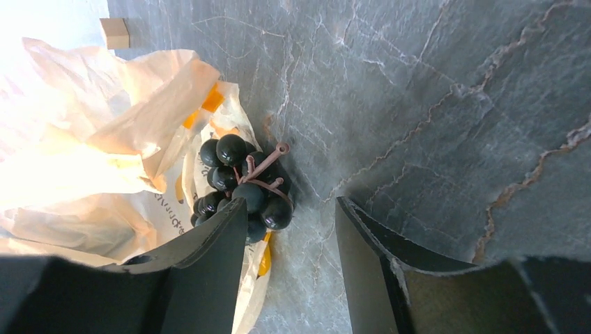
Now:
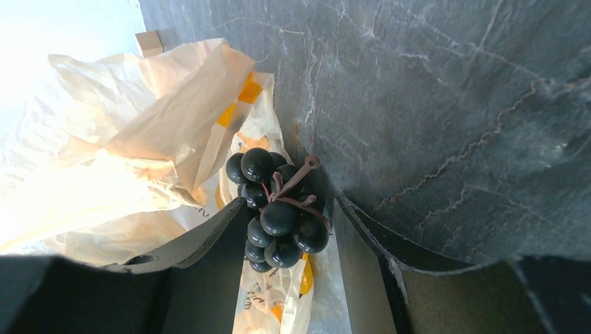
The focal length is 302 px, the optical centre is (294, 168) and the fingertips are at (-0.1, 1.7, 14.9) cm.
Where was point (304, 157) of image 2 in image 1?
[273, 145]
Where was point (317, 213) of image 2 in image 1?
[283, 195]
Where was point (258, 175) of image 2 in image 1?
[232, 158]
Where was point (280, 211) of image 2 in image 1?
[250, 192]
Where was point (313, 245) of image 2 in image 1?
[278, 222]
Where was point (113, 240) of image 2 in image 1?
[66, 221]
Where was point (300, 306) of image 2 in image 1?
[257, 287]
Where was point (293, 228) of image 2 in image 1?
[261, 207]
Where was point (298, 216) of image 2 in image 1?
[266, 197]
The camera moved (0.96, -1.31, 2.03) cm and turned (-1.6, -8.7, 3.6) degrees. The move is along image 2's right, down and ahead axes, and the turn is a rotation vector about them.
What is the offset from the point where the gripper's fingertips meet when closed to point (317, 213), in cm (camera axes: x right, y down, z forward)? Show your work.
Match in image 1: (283, 195)
Lens distortion: small
With the camera's turn undone = (283, 195) rotated by (1.6, 8.7, -3.6) degrees = (330, 186)
Shift in y = 186 - 213 = -27 px
Pixels from centre = 186 - 168 = 18 px
Depth = (focal length * move down - pixels from centre * move ahead) / shift = (302 * (-1.31) - 18 * 2.03) / (-27) = (-395.62 - 36.54) / (-27) = -432.16 / (-27) = 16.0 cm
Right of the camera = (x - centre x) * depth / focal length = (317 - 294) * 16.0 / 302 = 1.2 cm
Down from the camera = (y - centre y) * depth / focal length = (213 - 168) * 16.0 / 302 = 2.4 cm
From the fingertips = (right, down, depth) - fingertips = (1.2, 2.4, 16.0) - (-0.1, 1.7, 14.9) = (1.3, 0.7, 1.1) cm
Would closing now pinch that exact spot? maybe
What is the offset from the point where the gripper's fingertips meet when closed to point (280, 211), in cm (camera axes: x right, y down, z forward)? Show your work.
Match in image 1: (250, 192)
Lens distortion: small
With the camera's turn undone = (250, 192) rotated by (1.6, 8.7, -3.6) degrees = (297, 185)
Shift in y = 185 - 211 = -26 px
Pixels from centre = 185 - 168 = 17 px
Depth = (focal length * move down - pixels from centre * move ahead) / shift = (302 * (-1.31) - 17 * 2.03) / (-26) = (-395.62 - 34.51) / (-26) = -430.13 / (-26) = 16.5 cm
Right of the camera = (x - centre x) * depth / focal length = (280 - 294) * 16.5 / 302 = -0.8 cm
Down from the camera = (y - centre y) * depth / focal length = (211 - 168) * 16.5 / 302 = 2.3 cm
From the fingertips = (right, down, depth) - fingertips = (-0.8, 2.3, 16.5) - (-0.1, 1.7, 14.9) = (-0.7, 0.6, 1.6) cm
Would closing now pinch that exact spot? maybe
